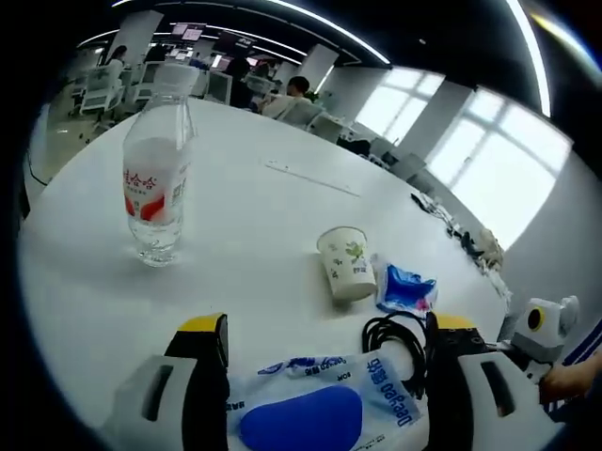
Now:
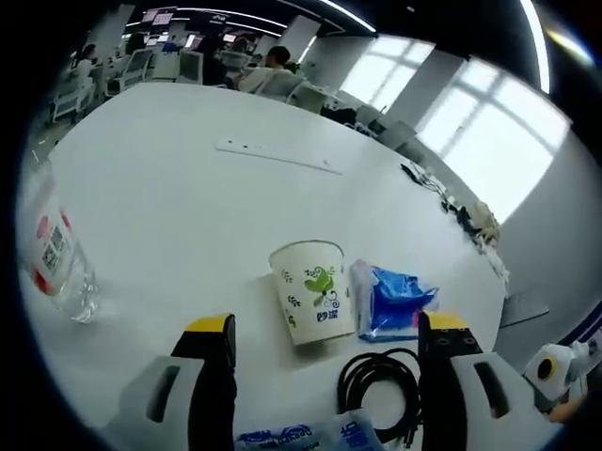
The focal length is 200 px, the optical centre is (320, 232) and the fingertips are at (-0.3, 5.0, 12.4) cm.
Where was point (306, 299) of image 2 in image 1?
[346, 259]
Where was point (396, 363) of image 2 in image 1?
[405, 329]
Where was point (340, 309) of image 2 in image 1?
[367, 267]
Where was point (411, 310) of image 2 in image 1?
[416, 297]
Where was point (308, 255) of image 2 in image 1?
[346, 235]
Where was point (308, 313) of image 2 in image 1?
[347, 268]
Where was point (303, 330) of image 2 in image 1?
[343, 279]
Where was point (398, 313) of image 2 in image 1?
[405, 295]
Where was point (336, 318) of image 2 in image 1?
[365, 272]
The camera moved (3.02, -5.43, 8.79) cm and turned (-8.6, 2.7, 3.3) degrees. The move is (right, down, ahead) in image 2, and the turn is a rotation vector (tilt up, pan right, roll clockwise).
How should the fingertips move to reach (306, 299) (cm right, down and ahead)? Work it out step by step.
Same point in image 1: (346, 259)
Lens distortion: small
Corrected for the turn = (346, 259) rotated by (8.6, -2.7, -3.3) degrees = (337, 228)
Shift in y = 228 - 299 = -71 px
Pixels from centre = 228 - 232 = -4 px
Depth = (focal length * move down - pixels from centre * move ahead) / shift = (200 * (-5.43) - (-4) * 8.79) / (-71) = (-1086 - (-35.16)) / (-71) = -1050.84 / (-71) = 14.8 cm
Right of the camera: about -1.1 cm
Down from the camera: about 5.2 cm
Offset = (right, down, depth) - fingertips = (-1.1, 5.2, 14.8) - (-0.3, 5.0, 12.4) = (-0.8, 0.2, 2.4) cm
Between the fingers? no
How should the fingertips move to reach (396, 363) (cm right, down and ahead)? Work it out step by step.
Same point in image 1: (405, 329)
Lens distortion: too large to triangulate
Estimated depth: about 17.7 cm
Right of the camera: about 8.5 cm
Down from the camera: about 14.8 cm
Offset = (right, down, depth) - fingertips = (8.5, 14.8, 17.7) - (-0.3, 5.0, 12.4) = (8.8, 9.8, 5.3) cm
Between the fingers? no
